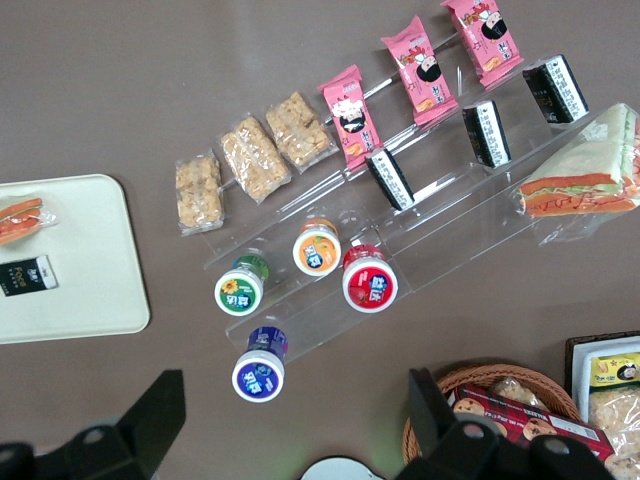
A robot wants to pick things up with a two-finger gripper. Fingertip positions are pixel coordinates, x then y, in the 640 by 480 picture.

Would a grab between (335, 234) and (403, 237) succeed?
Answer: No

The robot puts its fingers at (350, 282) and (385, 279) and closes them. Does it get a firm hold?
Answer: No

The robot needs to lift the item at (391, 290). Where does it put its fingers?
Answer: [[334, 287], [401, 268]]

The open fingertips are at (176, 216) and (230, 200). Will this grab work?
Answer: Yes

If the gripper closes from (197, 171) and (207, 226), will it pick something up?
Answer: No

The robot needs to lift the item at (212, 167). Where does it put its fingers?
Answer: [[176, 205], [229, 192]]

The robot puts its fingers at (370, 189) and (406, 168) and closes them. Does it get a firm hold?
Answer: Yes

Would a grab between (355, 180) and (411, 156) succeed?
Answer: Yes

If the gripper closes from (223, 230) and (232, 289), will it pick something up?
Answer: No

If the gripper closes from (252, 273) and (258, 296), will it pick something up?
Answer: No

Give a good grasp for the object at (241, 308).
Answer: [[217, 269], [268, 300]]

